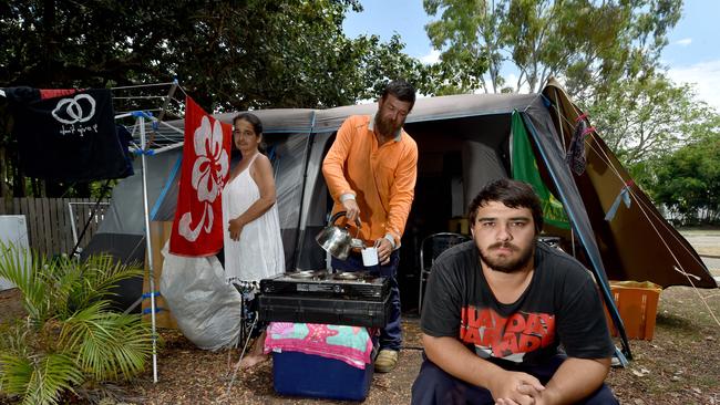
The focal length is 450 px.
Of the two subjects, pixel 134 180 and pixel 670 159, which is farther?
pixel 670 159

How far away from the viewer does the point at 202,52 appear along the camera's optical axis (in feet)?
24.7

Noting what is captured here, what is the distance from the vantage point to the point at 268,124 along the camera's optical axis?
4.28 metres

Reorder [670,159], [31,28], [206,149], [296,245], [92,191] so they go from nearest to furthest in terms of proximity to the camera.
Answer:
[206,149] < [296,245] < [31,28] < [92,191] < [670,159]

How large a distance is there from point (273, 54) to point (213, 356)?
577 cm

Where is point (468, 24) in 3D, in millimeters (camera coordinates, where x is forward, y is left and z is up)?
(18578, -4480, 7374)

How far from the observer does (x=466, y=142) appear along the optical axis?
17.5 ft

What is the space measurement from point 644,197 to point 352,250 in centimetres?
307

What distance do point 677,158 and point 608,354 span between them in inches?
1060

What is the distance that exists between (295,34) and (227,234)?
19.5ft

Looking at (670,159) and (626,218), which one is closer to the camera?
(626,218)

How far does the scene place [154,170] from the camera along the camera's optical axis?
15.3ft

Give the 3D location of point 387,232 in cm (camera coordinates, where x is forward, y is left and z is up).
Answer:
(285, -17, -19)

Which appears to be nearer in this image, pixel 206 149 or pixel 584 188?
pixel 206 149

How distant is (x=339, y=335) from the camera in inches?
94.9

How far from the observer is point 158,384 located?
2828mm

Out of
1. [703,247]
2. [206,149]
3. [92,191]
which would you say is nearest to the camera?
[206,149]

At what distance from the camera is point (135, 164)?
15.9 feet

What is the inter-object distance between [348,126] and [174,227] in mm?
1300

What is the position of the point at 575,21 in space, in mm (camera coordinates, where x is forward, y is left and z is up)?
(17641, -8485, 7133)

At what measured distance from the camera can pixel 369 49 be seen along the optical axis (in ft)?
34.2

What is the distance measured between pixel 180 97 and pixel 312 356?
7278mm

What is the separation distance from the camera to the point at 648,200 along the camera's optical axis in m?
4.25
